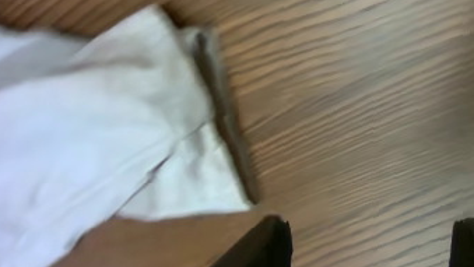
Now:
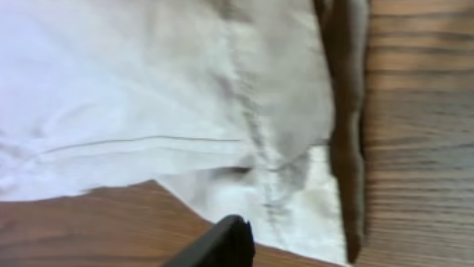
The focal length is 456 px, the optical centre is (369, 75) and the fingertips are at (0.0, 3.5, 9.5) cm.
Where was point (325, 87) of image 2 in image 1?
[204, 89]
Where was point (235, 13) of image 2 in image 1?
[151, 69]
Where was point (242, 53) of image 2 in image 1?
[155, 83]
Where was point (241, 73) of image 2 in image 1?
[157, 92]
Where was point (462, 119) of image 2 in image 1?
[280, 97]
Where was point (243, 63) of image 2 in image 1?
[157, 87]
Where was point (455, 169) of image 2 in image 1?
[288, 127]
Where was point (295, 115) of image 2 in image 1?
[189, 106]
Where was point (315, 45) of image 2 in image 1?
[193, 70]
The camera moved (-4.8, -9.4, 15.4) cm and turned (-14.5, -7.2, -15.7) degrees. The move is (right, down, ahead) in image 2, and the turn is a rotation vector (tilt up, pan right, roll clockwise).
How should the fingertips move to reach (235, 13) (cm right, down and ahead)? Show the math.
In image 1: (151, 69)
Lens distortion: small
Corrected for the turn = (151, 69) rotated by (14.5, 7.2, 15.7) degrees = (234, -97)
Shift in y = -97 - 13 = -110 px
Pixels from centre = -97 - 75 = -172 px
Depth = (focal length × move down - pixels from centre × move ahead) / shift = (456 × (-9.4) - (-172) × 15.4) / (-110) = (-4286.4 - (-2648.8)) / (-110) = -1637.6 / (-110) = 14.9 cm
Right of the camera = (x - centre x) × depth / focal length = (235 - 369) × 14.9 / 456 = -4.4 cm
Down from the camera = (y - centre y) × depth / focal length = (13 - 75) × 14.9 / 456 = -2.0 cm
From the fingertips = (right, down, depth) - fingertips = (-4.4, -2.0, 14.9) - (0.0, 3.5, 9.5) = (-4.4, -5.5, 5.4) cm
Would closing now pinch that exact spot? no
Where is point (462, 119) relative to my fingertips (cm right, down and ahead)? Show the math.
In image 1: (280, 97)
Lens distortion: small
Corrected for the turn = (280, 97) rotated by (14.5, 7.2, 15.7) degrees = (350, -35)
Shift in y = -35 - 119 = -154 px
Pixels from centre = -35 - 75 = -110 px
Depth = (focal length × move down - pixels from centre × move ahead) / shift = (456 × (-9.4) - (-110) × 15.4) / (-154) = (-4286.4 - (-1694)) / (-154) = -2592.4 / (-154) = 16.8 cm
Right of the camera = (x - centre x) × depth / focal length = (462 - 369) × 16.8 / 456 = 3.4 cm
Down from the camera = (y - centre y) × depth / focal length = (119 - 75) × 16.8 / 456 = 1.6 cm
From the fingertips = (right, down, depth) - fingertips = (3.4, 1.6, 16.8) - (0.0, 3.5, 9.5) = (3.4, -1.9, 7.3) cm
Would closing now pinch that exact spot? no
